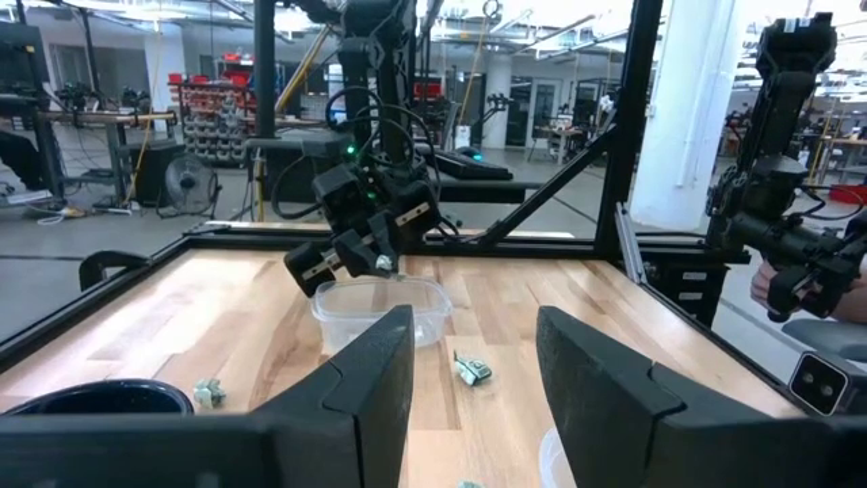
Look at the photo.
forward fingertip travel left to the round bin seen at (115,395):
124 millimetres
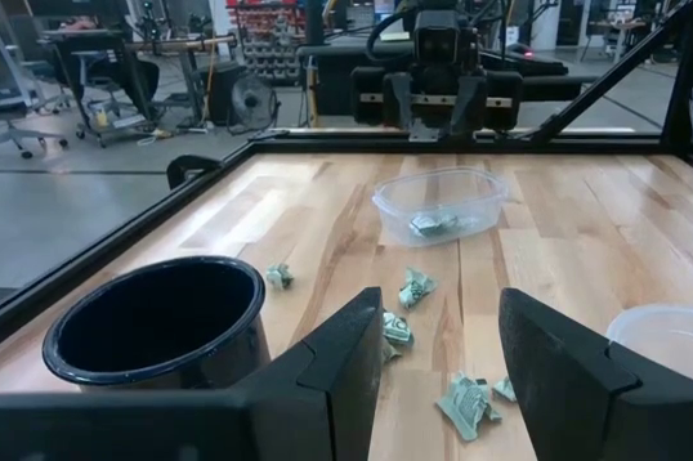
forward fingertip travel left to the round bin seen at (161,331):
135 millimetres
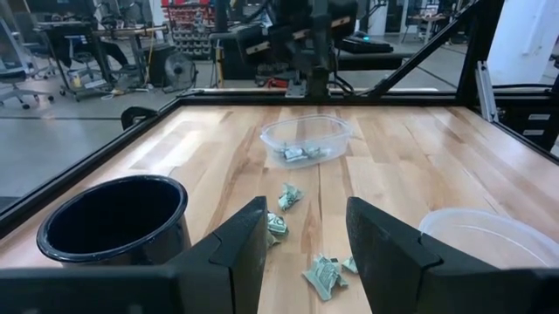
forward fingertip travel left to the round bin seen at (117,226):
135 millimetres
